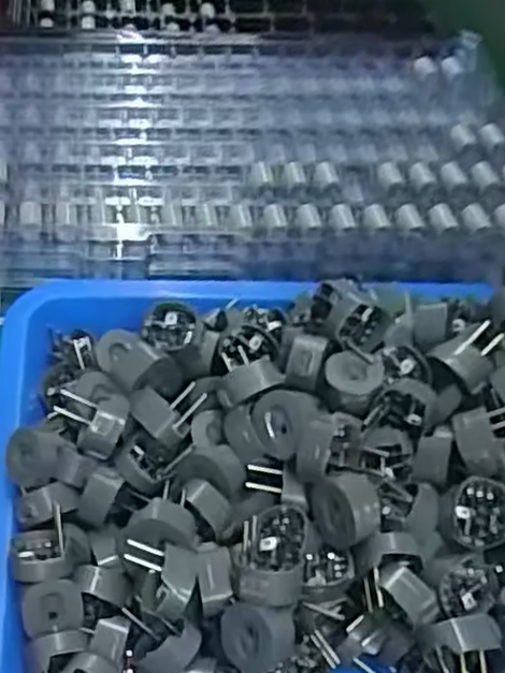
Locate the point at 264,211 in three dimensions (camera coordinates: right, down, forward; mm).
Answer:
(4, -68, 476)

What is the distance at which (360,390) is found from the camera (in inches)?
13.45

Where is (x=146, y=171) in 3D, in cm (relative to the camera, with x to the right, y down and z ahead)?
(-6.8, -9.8, 49.6)

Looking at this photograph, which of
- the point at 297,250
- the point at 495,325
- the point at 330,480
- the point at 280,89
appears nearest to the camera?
the point at 330,480

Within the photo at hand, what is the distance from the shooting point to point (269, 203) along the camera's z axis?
48.0 cm

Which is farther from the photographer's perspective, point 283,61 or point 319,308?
point 283,61

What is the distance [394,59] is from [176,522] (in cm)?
44.4

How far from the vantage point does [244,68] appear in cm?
60.1

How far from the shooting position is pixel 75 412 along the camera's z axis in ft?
1.084

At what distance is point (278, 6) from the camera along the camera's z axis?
2.352ft

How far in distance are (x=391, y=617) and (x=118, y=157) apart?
1.078 ft

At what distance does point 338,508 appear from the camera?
304 mm

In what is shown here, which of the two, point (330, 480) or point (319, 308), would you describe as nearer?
point (330, 480)

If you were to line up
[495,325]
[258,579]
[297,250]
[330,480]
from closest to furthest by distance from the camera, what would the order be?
[258,579] → [330,480] → [495,325] → [297,250]

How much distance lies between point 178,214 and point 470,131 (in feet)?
0.685

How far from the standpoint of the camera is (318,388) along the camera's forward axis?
0.342 meters

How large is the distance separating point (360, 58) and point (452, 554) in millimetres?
424

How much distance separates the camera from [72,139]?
0.516m

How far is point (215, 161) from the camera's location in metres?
0.512

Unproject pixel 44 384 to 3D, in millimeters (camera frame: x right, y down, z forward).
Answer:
(-109, 25, 390)

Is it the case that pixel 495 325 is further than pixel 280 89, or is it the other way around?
pixel 280 89

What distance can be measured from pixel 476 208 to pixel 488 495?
0.223 metres

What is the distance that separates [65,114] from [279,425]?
1.037 ft
